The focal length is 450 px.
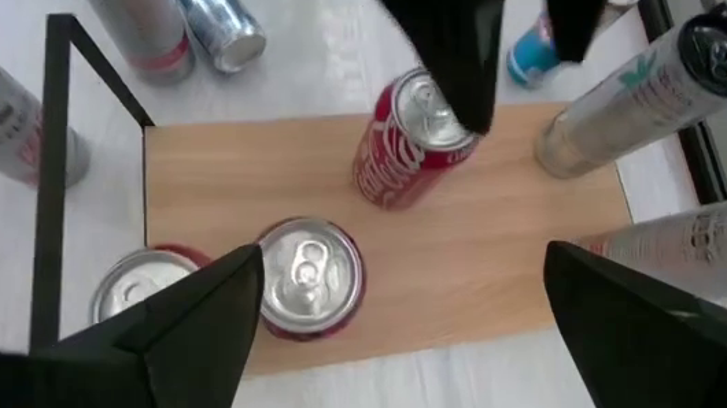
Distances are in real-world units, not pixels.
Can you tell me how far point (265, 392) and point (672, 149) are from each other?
1.557ft

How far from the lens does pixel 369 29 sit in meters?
0.45

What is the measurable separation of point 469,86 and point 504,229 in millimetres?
235

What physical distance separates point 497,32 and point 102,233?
0.35 meters

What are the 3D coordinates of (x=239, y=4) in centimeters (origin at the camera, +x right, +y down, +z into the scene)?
(-10.9, -17.5, 38.5)

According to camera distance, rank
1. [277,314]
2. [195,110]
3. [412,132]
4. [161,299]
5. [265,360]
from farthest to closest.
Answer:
[195,110], [265,360], [412,132], [277,314], [161,299]

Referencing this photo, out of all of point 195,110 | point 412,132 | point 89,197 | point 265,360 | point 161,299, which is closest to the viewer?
point 161,299

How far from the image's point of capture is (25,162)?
0.30m

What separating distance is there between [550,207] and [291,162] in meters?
0.22

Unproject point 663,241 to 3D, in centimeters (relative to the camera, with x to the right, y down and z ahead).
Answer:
(18.5, 2.3, 27.3)

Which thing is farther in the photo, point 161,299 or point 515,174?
point 515,174

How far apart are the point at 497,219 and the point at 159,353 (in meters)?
0.34

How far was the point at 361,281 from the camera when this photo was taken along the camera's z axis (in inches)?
8.70

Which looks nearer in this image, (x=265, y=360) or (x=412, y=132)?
(x=412, y=132)

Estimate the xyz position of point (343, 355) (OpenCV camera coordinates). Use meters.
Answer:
(-0.015, 0.110, 0.326)

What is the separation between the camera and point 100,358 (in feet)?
0.18

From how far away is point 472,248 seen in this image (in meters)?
0.36

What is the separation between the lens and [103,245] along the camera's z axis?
1.176 ft

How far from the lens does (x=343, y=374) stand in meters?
0.37

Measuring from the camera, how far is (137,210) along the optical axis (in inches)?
14.54

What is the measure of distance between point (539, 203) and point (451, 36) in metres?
0.27

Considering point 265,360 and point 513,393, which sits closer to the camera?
point 265,360

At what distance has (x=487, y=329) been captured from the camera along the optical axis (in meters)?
0.35
